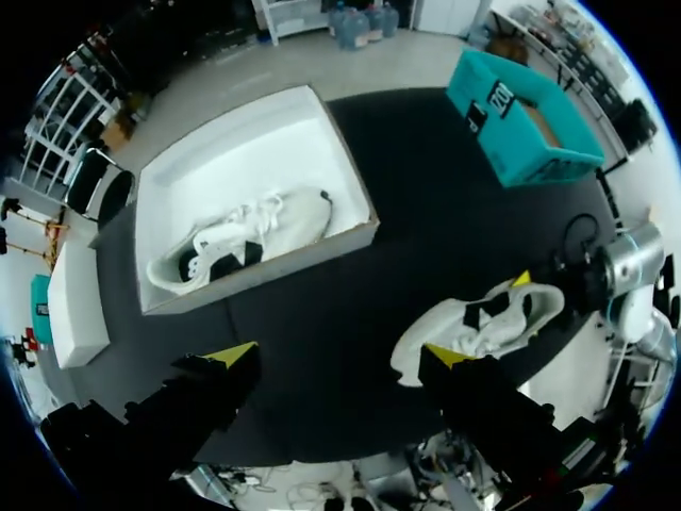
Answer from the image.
Query: In this picture, how far from the camera is the spot at (502,277)? Tell me briefly.
Result: Measured from the camera, the spot at (502,277) is 13.1 inches away.
Query: In this picture, how far from the camera is the spot at (380,320)? Tell me briefly.
Result: Measured from the camera, the spot at (380,320) is 13.0 inches away.
Query: In this picture, how far from the camera is the spot at (350,385)? Tell me briefly.
Result: Measured from the camera, the spot at (350,385) is 12.4 inches away.
Query: In this picture, how far from the camera is the spot at (338,174)? Tell me briefly.
Result: Measured from the camera, the spot at (338,174) is 14.5 inches away.
